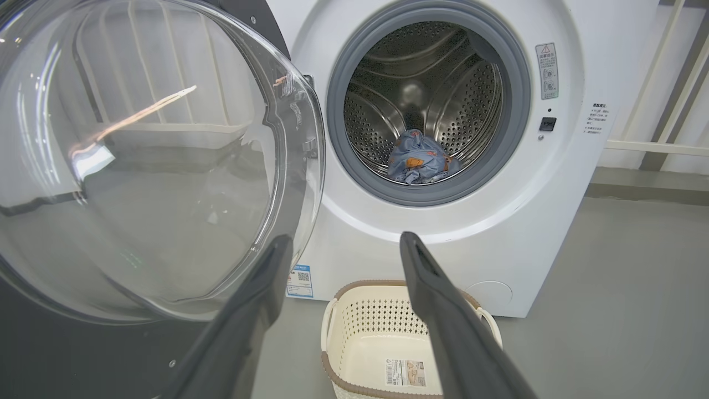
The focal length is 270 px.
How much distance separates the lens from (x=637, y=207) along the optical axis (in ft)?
3.493

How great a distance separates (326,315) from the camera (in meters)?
0.453

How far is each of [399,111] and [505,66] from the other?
370 millimetres

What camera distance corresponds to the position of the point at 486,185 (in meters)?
0.479

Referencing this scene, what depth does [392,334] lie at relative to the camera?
1.895 ft

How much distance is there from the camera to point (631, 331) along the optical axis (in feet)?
1.880

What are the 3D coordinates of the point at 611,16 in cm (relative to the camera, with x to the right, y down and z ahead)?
(33.5, -23.0, 32.8)

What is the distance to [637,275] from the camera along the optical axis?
0.726 metres

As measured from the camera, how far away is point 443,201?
50.1 cm

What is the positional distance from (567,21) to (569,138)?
0.165 meters

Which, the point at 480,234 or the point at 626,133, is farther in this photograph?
the point at 626,133

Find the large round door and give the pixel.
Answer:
(138,165)

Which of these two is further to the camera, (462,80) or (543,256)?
(462,80)

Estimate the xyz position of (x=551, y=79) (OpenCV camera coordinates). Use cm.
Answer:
(29.2, -16.8, 38.7)

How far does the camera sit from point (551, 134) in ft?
1.384

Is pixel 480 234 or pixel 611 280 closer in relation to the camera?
pixel 480 234

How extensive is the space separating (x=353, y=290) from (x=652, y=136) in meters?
1.502

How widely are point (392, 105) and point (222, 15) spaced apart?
55.9cm
